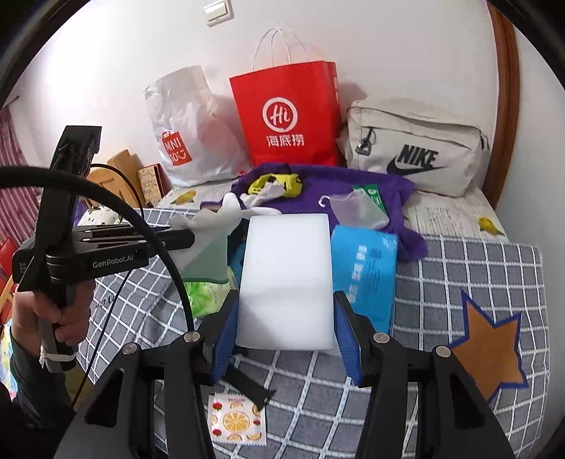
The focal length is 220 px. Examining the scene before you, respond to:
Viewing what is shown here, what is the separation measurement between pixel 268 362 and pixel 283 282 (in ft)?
0.526

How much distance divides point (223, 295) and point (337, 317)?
0.675 feet

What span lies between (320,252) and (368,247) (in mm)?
150

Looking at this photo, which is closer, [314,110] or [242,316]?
[242,316]

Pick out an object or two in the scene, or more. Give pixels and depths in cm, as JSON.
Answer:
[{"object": "white sponge block", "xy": [286, 279], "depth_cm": 11.3}]

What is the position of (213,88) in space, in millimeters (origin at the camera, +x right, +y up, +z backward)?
(-234, 481, -537)

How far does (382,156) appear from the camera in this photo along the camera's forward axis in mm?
400

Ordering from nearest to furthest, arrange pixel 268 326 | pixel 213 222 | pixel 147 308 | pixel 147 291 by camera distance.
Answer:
pixel 268 326
pixel 213 222
pixel 147 308
pixel 147 291

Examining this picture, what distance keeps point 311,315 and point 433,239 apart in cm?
29.7

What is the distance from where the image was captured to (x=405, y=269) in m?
0.277

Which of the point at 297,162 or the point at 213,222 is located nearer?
the point at 213,222

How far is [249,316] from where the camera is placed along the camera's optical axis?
0.107m

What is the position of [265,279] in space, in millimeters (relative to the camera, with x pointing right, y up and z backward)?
(-11, -21, -114)

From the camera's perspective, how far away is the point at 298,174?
49.1 centimetres

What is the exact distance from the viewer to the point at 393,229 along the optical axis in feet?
0.972

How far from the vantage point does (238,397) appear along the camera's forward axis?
19.2 cm

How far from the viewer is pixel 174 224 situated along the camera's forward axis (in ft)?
0.632

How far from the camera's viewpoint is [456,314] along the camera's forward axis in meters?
0.209
